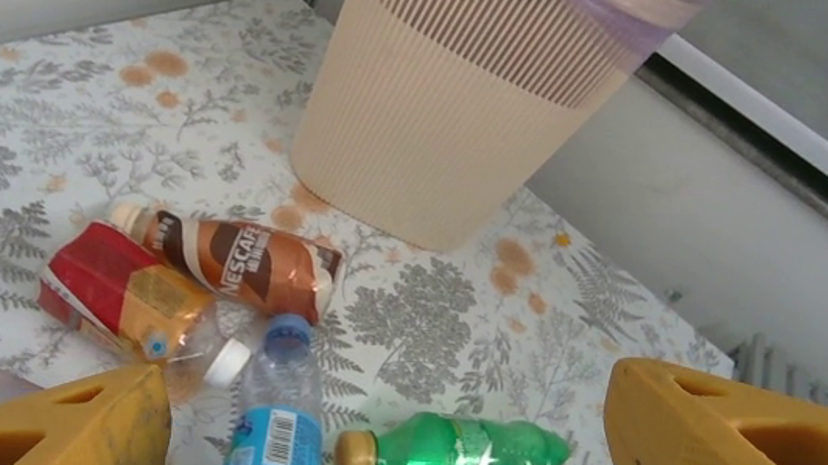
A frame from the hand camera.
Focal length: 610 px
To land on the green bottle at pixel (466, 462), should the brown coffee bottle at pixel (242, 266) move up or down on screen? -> Down
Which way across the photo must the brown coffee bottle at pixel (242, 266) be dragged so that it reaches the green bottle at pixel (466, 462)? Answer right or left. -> Right
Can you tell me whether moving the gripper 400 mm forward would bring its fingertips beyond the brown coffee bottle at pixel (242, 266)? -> Yes
